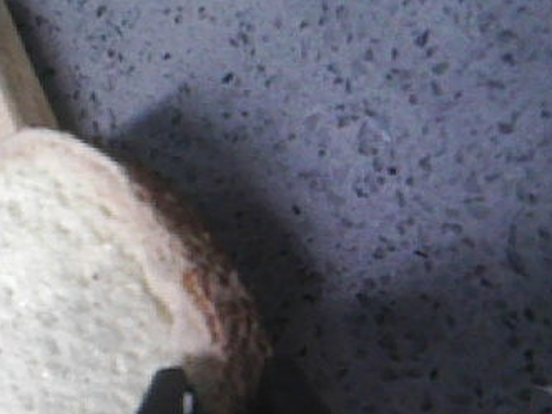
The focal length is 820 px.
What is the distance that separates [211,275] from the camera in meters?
0.117

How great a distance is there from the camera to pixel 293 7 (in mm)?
164

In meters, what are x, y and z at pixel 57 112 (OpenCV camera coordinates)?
(-0.050, -0.022, 0.185)

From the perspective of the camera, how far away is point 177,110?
0.171 m

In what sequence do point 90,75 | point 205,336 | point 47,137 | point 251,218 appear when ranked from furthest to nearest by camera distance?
point 90,75 > point 251,218 > point 47,137 > point 205,336

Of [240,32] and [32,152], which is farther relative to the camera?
[240,32]

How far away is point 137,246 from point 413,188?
53 mm

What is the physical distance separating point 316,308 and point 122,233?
44mm

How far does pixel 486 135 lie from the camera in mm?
144

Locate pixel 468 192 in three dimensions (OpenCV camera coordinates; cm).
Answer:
(3.3, -0.3, 14.3)

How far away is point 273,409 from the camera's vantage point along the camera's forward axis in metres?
0.098

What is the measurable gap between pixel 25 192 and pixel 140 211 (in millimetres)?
25

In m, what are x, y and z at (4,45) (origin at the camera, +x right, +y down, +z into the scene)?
(-0.061, -0.036, 0.182)

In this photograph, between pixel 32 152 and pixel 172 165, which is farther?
pixel 172 165

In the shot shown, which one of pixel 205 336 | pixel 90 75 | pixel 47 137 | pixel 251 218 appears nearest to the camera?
pixel 205 336

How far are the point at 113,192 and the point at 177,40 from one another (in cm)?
6.0

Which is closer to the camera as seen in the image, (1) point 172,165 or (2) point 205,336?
(2) point 205,336

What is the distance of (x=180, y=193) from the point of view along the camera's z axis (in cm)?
16.7

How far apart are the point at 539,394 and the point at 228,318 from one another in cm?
5.4

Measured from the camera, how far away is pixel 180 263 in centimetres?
11.6

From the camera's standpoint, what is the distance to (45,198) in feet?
0.431

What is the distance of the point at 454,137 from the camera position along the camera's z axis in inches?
5.75

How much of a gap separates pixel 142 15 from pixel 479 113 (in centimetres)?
7.8
